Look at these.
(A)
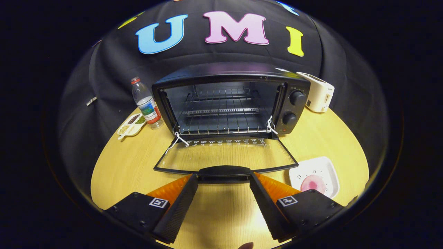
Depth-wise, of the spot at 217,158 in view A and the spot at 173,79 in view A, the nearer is the spot at 173,79 in view A.
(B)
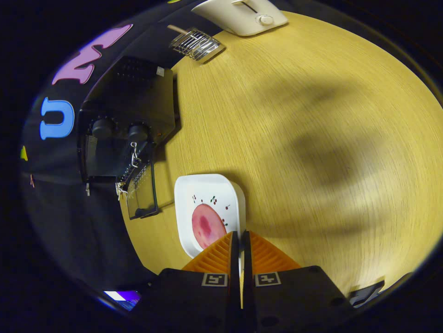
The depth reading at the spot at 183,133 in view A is 29.8 centimetres.
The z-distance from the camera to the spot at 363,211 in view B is 8.2 centimetres.
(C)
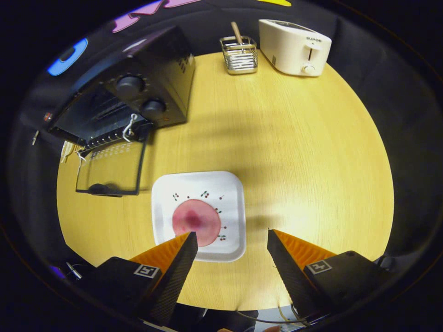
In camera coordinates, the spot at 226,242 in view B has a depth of 11.7 centimetres.
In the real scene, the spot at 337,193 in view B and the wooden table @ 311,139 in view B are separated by 6.6 centimetres, point to point.
